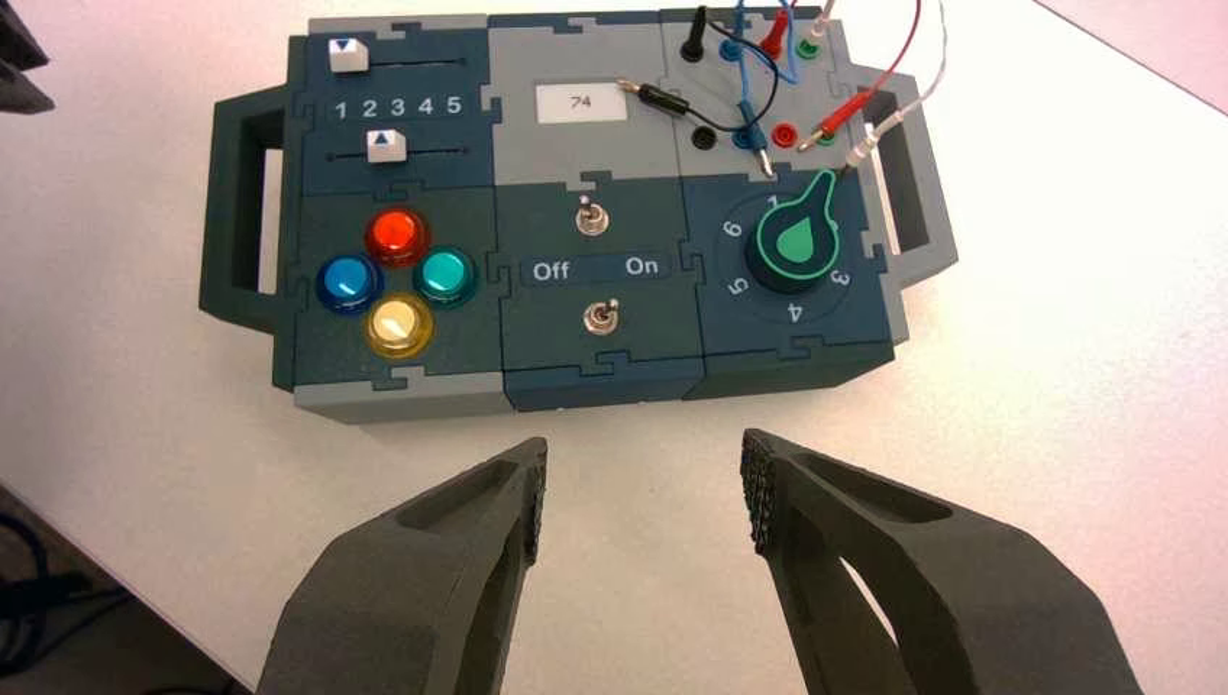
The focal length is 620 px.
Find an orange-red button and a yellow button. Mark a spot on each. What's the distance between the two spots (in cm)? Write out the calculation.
Orange-red button: pixel (398, 235), depth ~ 30.0 cm
Yellow button: pixel (398, 319), depth ~ 29.1 cm
Offset in the image plane ~ 4.2 cm
Depth offset = 30.0 - 29.1 = 0.9 cm
Distance = sqrt(offset in the image plane**2 + depth offset**2) = sqrt(4.2**2 + 0.9**2) = 4.3 cm
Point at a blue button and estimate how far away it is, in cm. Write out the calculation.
Location: (346, 281)
Edge pixels: (326, 306), (370, 262)
Apparent size = sqrt((370 - 326)**2 + (306 - 262)**2) = 62 px
Actual size ~ 3.0 cm
Distance = focal length * actual size / apparent size = 620 * 3.0 / 62 = 30.0 cm
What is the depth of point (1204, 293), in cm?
42.1
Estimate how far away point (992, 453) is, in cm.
38.6
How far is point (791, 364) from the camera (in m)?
0.305
